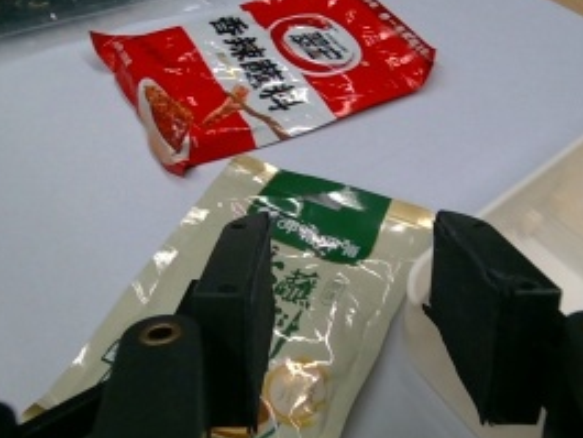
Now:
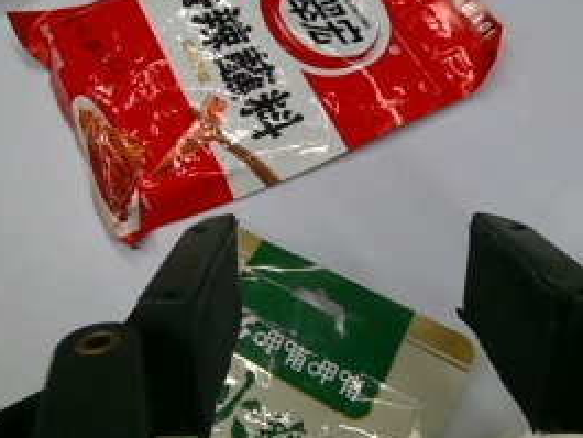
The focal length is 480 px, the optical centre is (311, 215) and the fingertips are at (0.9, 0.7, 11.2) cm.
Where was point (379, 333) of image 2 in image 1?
[367, 215]
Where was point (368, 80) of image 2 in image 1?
[347, 80]
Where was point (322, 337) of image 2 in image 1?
[326, 222]
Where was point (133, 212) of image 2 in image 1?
[185, 147]
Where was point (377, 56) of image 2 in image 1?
[353, 66]
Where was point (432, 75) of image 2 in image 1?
[391, 78]
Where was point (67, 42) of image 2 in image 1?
[134, 50]
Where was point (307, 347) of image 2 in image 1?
[316, 229]
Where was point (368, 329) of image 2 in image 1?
[359, 213]
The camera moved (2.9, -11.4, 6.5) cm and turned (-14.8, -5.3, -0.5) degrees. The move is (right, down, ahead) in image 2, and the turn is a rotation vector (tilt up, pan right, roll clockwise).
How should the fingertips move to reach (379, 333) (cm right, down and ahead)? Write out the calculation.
Match in image 1: (367, 215)
Lens distortion: small
Corrected for the turn = (367, 215) rotated by (14.8, 5.3, 0.5) degrees = (416, 88)
Shift in y = 88 − 333 = -245 px
Pixels from centre = 88 − 215 = -127 px
Depth = (focal length × move down − pixels from centre × move ahead) ÷ shift = (480 × (-11.4) − (-127) × 6.5) ÷ (-245) = (-5472 − (-825.5)) ÷ (-245) = -4646.5 ÷ (-245) = 19.0 cm
Right of the camera = (x − centre x) × depth ÷ focal length = (379 − 311) × 19.0 ÷ 480 = 2.7 cm
Down from the camera = (y − centre y) × depth ÷ focal length = (333 − 215) × 19.0 ÷ 480 = 4.7 cm
From the fingertips = (right, down, depth) − fingertips = (2.7, 4.7, 19.0) − (0.9, 0.7, 11.2) = (1.8, 4.0, 7.8) cm
Between the fingers? no
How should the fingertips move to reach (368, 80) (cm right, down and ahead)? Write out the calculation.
Match in image 1: (347, 80)
Lens distortion: small
Corrected for the turn = (347, 80) rotated by (14.8, 5.3, 0.5) degrees = (401, -70)
Shift in y = -70 − 80 = -150 px
Pixels from centre = -70 − 215 = -285 px
Depth = (focal length × move down − pixels from centre × move ahead) ÷ shift = (480 × (-11.4) − (-285) × 6.5) ÷ (-150) = (-5472 − (-1852.5)) ÷ (-150) = -3619.5 ÷ (-150) = 24.1 cm
Right of the camera = (x − centre x) × depth ÷ focal length = (368 − 311) × 24.1 ÷ 480 = 2.9 cm
Down from the camera = (y − centre y) × depth ÷ focal length = (80 − 215) × 24.1 ÷ 480 = -6.8 cm
From the fingertips = (right, down, depth) − fingertips = (2.9, -6.8, 24.1) − (0.9, 0.7, 11.2) = (2.0, -7.5, 12.9) cm
Between the fingers? no
